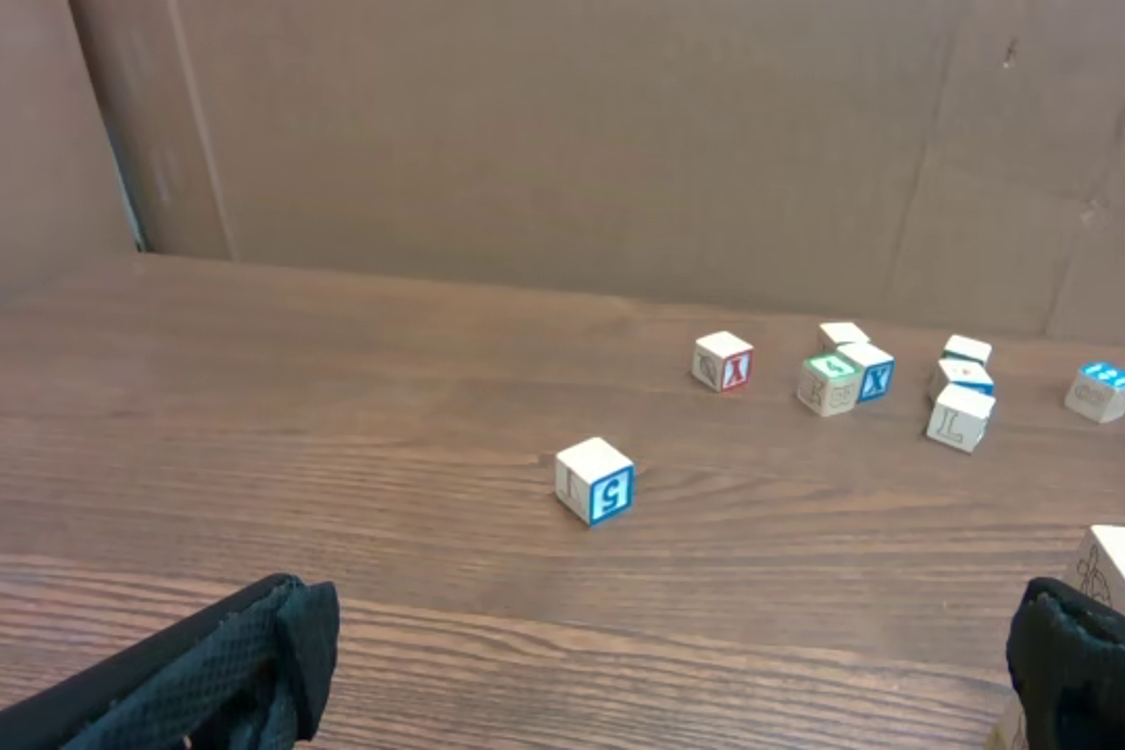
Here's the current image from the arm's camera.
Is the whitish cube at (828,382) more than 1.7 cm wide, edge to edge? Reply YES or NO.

YES

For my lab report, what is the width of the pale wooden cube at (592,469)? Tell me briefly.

I'd say 4.5 cm.

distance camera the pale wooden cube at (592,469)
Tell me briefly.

Approximately 35.1 cm.

